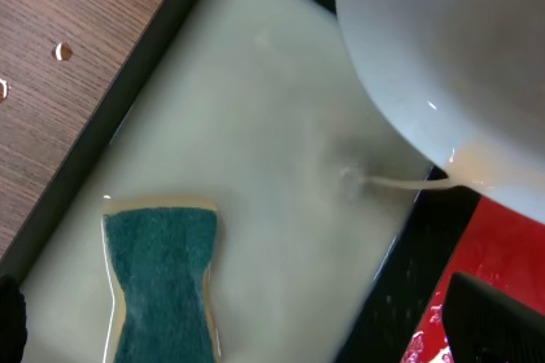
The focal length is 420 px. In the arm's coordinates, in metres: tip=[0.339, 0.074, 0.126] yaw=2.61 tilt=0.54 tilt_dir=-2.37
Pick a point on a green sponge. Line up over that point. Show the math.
Green sponge: at (160, 231)
Where the gripper would land: (196, 233)
Offset right in the image ≈ -0.017 m
Offset up in the image ≈ 0.001 m
Image right, in the arm's axes = (cos(yaw), sin(yaw)) = (cos(2.61), sin(2.61)) = (-0.862, 0.507)
Image up, in the arm's axes = (-sin(yaw), cos(yaw)) = (-0.507, -0.862)
Move = offset right × image right + offset up × image up = -0.017 × (-0.862, 0.507) + 0.001 × (-0.507, -0.862) = (0.014, -0.009) m
Target = tip + move = (0.339, 0.074) + (0.014, -0.009) = (0.353, 0.065) m
Distance to move = √(0.014² + (-0.009)²) = 0.017 m
Lined up to begin with (within 0.02 m)? 0.017 < 0.02, so yes
